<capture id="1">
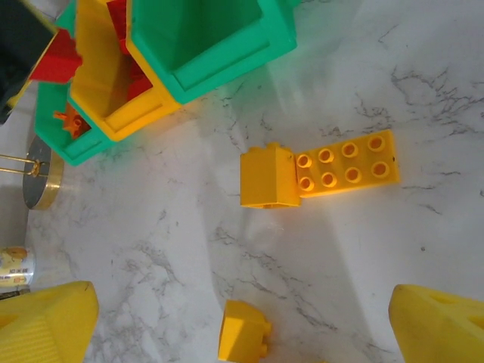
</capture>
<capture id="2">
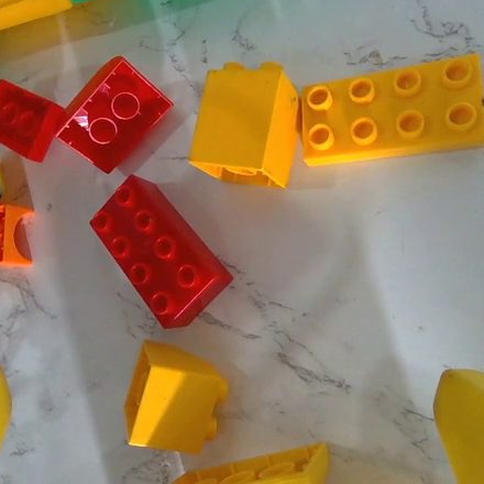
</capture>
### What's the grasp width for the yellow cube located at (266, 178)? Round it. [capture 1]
0.04 m

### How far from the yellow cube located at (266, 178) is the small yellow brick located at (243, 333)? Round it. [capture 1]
0.11 m

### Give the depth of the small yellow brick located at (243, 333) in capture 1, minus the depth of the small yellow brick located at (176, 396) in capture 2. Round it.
0.04 m

